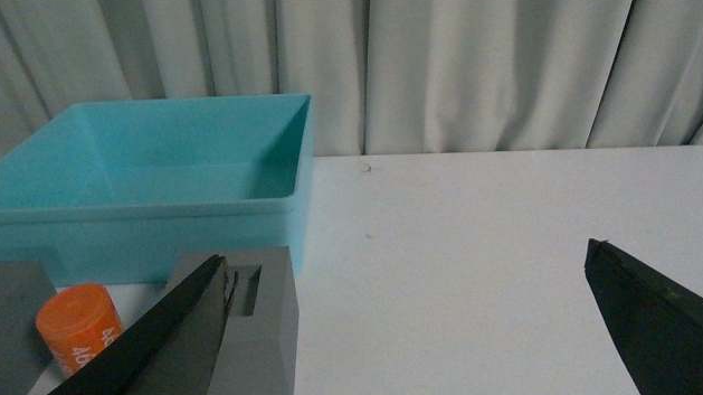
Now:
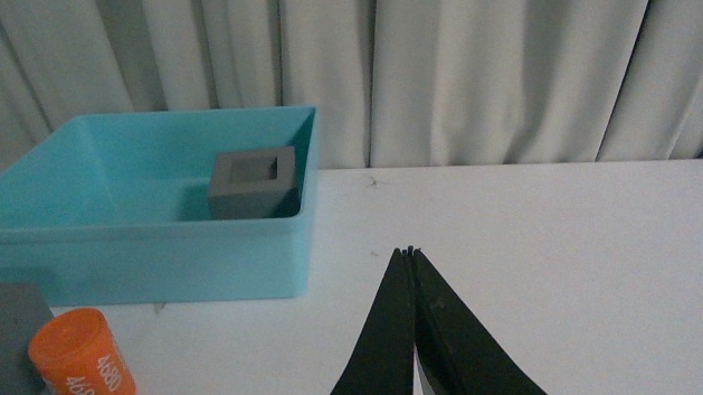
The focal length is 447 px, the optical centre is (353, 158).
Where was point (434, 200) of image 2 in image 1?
[426, 186]
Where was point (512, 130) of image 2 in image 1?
[503, 118]
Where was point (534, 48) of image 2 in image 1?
[525, 37]
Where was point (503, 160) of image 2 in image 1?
[495, 147]
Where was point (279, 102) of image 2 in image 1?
[276, 90]
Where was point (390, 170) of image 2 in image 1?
[385, 157]
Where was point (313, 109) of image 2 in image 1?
[308, 97]
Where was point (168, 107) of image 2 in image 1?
[166, 95]
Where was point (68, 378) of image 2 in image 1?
[74, 349]
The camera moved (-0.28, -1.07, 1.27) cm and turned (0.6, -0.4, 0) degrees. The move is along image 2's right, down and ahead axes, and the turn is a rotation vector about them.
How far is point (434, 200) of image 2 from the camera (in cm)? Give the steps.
In image 1: (426, 186)
Lens distortion: small
With the camera's turn undone = (426, 186) rotated by (-0.6, 0.4, 0) degrees = (429, 191)
Parallax in y = 191 − 200 = -9 px, too small to triangulate
Estimated depth ≈ 55.8 cm
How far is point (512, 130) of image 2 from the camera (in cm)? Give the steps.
In image 1: (503, 118)
Lens distortion: small
With the camera's turn undone = (503, 118) rotated by (-0.6, 0.4, 0) degrees = (506, 123)
Parallax in y = 123 − 130 = -7 px, too small to triangulate
Estimated depth ≈ 60.8 cm
